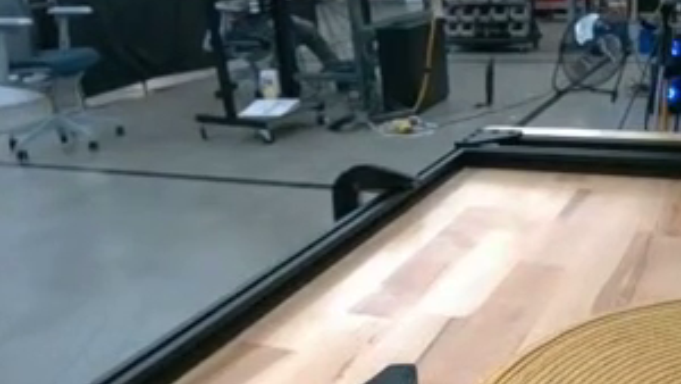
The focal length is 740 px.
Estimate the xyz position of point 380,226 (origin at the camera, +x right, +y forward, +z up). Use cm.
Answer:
(3.6, 63.7, -3.0)

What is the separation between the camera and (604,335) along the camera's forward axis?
0.417 metres

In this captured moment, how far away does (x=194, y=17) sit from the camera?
4.751 m

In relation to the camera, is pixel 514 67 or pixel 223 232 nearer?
pixel 223 232

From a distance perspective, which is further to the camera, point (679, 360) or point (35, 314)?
point (35, 314)

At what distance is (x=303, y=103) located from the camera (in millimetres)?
4299

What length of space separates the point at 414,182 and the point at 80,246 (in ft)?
8.053

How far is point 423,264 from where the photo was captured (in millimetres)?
557

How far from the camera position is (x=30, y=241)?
9.999 feet

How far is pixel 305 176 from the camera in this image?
10.951 ft

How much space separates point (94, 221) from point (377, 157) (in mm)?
1198

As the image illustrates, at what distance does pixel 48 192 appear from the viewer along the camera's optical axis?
3.596 metres

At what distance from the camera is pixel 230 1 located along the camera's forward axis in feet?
14.737

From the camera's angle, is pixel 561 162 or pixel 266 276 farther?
pixel 561 162

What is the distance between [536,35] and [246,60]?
183.6 centimetres

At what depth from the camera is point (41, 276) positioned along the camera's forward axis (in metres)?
2.727

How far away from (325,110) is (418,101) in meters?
0.532

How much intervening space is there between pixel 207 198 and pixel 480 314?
2.817 meters

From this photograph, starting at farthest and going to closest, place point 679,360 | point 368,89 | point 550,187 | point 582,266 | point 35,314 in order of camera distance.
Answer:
point 368,89, point 35,314, point 550,187, point 582,266, point 679,360

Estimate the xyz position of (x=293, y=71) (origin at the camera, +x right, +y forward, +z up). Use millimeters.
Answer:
(-232, 4357, 663)

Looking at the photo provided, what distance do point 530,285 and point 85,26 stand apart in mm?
4340

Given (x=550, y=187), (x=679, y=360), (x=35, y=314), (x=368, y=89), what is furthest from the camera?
(x=368, y=89)

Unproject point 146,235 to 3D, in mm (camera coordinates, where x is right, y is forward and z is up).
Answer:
(-703, 2956, -171)
